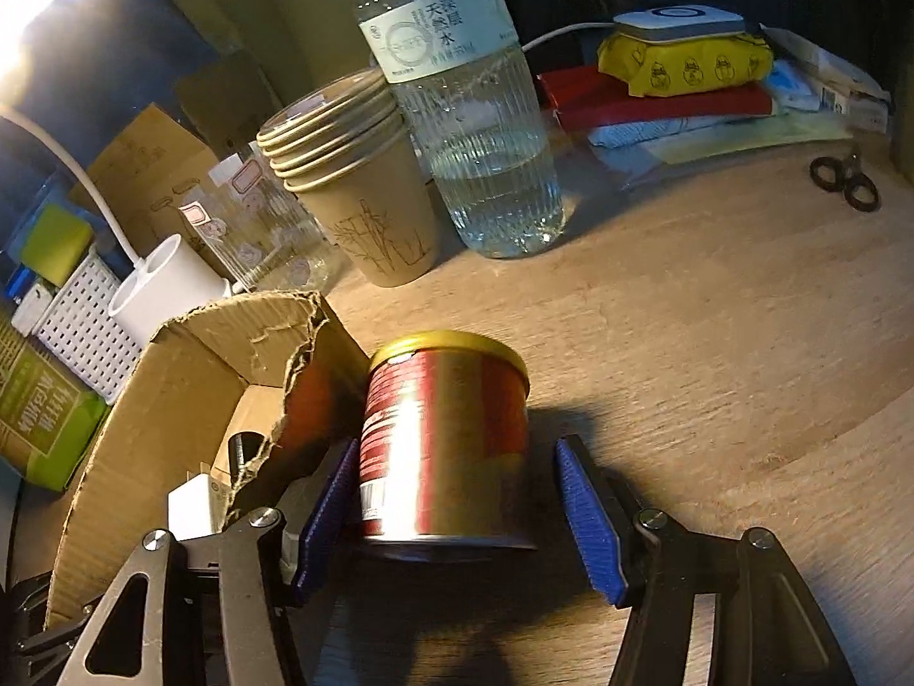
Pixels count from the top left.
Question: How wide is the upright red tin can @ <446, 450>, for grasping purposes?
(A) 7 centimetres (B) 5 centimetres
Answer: (B)

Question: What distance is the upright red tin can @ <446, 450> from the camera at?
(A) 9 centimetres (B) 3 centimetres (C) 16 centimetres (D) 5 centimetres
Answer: (A)

